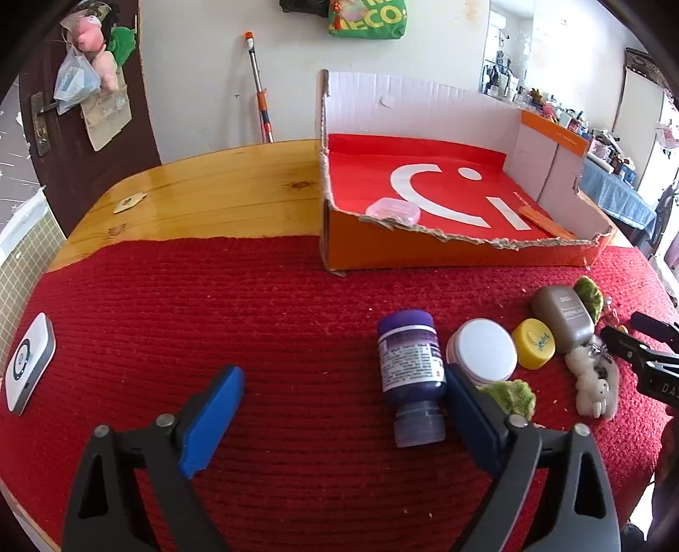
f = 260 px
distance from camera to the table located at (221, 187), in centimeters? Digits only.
24.9
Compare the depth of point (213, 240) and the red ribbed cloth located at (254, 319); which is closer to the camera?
red ribbed cloth located at (254, 319)
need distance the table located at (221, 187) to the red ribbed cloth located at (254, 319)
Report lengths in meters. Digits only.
0.193
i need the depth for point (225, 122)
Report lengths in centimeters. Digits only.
101.1
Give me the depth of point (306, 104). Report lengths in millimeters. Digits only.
993
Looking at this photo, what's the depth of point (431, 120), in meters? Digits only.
0.255
